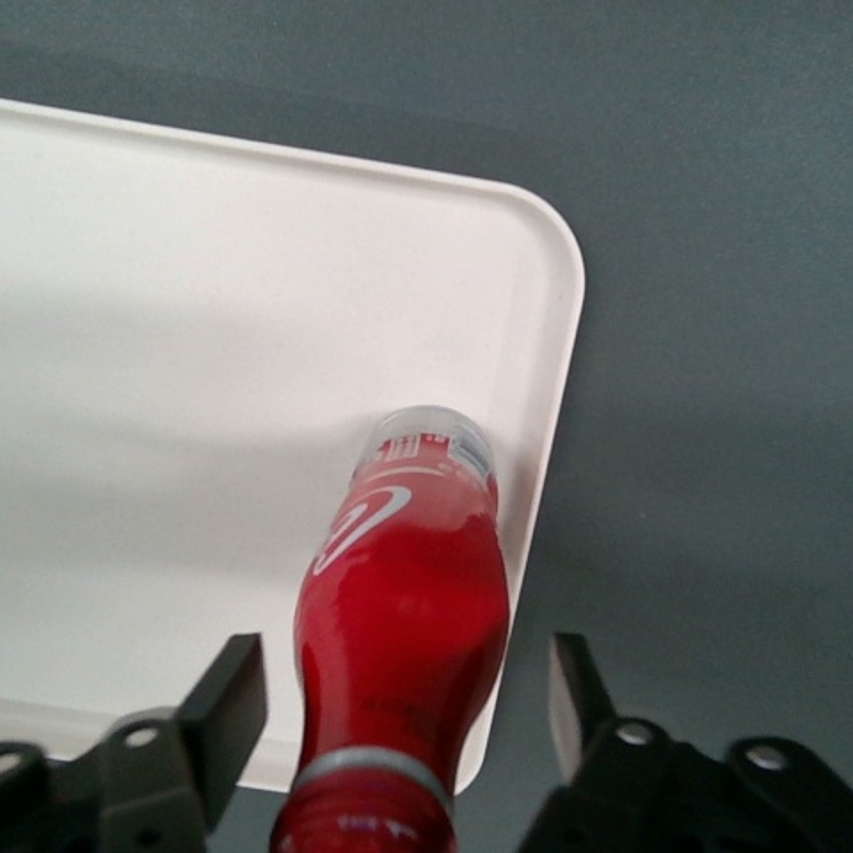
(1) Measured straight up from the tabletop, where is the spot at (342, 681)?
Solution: 15.3 centimetres
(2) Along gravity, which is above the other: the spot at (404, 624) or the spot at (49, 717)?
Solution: The spot at (404, 624)
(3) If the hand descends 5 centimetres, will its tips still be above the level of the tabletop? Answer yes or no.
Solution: Yes
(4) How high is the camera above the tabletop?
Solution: 25.7 centimetres
